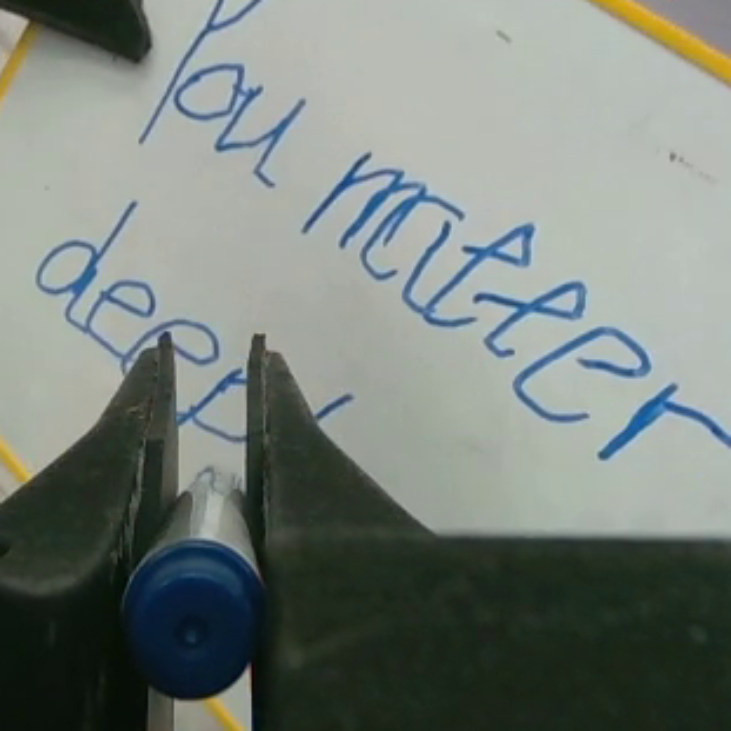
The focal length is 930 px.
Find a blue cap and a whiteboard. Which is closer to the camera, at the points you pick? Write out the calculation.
Blue cap: at (191, 609), depth ≈ 6.8 cm
Whiteboard: at (584, 283), depth ≈ 27.5 cm
Compare the depths: 6.8 < 27.5
Closer: blue cap
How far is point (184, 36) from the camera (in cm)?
34.7
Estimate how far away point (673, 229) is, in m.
0.264
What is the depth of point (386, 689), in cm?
3.5
